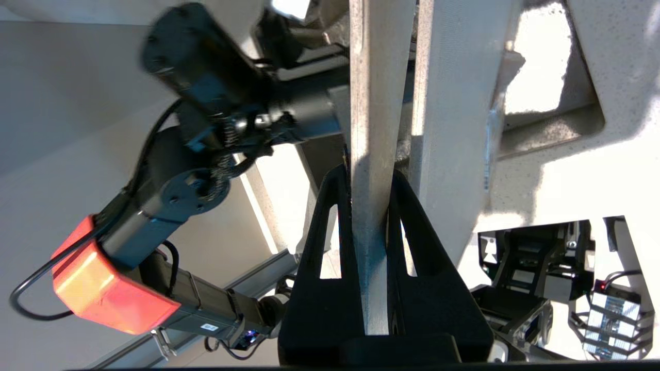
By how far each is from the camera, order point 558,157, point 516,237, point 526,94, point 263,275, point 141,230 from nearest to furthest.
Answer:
point 141,230 < point 558,157 < point 526,94 < point 263,275 < point 516,237

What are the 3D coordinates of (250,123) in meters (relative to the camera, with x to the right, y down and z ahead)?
(-0.065, -0.050, 0.267)

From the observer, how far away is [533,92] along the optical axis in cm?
57.8

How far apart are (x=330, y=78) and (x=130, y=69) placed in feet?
2.40

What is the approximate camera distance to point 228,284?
81.3cm

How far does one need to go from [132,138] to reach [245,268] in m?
0.41

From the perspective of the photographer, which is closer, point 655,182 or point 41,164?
point 655,182

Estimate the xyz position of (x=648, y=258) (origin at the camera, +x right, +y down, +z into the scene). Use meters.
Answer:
(0.376, 0.087, 0.384)

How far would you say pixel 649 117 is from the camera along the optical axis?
0.35m

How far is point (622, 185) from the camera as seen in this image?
0.38 metres

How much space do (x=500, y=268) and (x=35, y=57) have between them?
1.32m

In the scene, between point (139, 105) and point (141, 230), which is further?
point (139, 105)

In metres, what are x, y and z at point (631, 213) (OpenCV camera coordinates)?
(0.354, 0.033, 0.382)

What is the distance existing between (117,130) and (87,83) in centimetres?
11.4

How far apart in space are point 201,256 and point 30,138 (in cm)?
39.6

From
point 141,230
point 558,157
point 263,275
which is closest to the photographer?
point 141,230

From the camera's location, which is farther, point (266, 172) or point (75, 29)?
point (266, 172)

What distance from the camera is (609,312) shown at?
0.91 m

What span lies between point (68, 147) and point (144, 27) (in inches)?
11.73

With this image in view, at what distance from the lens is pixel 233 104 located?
0.25 meters

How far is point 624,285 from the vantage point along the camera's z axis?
2.984ft

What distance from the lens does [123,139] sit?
0.72 meters

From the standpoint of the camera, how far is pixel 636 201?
0.38 meters
